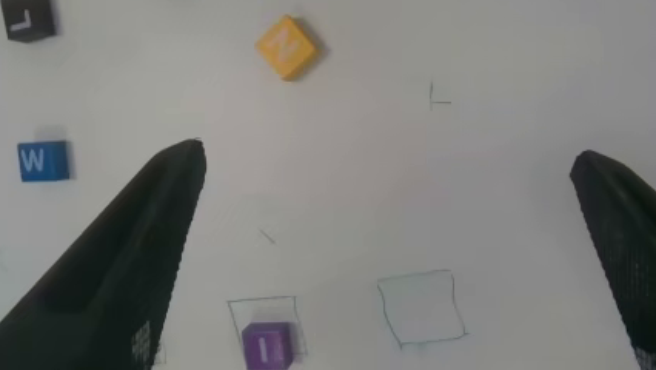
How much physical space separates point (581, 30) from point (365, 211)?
0.170 metres

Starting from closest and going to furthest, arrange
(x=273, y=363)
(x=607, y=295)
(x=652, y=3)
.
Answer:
(x=652, y=3) → (x=607, y=295) → (x=273, y=363)

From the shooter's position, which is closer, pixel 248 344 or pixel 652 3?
pixel 652 3

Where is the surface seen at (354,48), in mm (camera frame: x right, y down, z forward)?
(18, -87, 320)

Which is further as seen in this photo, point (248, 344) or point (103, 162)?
point (103, 162)

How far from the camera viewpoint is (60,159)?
1.228 ft

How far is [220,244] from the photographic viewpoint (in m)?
0.359

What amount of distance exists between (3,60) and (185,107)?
0.511ft

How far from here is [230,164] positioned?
35.0 cm

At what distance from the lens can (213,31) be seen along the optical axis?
342 millimetres

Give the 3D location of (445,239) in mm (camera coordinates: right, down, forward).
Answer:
(76, 35, 320)

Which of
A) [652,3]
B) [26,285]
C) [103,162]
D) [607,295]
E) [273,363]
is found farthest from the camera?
[26,285]

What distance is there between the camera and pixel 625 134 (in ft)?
0.938

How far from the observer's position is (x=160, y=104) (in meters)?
0.358

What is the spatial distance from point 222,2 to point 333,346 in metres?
0.246

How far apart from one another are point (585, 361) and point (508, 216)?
104 millimetres

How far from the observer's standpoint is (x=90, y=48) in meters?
0.367

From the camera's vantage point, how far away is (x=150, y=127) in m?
0.362

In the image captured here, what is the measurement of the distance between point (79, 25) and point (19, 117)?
3.47 inches

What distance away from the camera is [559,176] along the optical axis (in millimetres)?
298

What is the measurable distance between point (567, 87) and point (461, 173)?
0.264 feet

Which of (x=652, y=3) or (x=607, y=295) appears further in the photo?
(x=607, y=295)

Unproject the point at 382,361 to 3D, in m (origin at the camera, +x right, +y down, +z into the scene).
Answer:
(0.038, 0.120, 0.340)
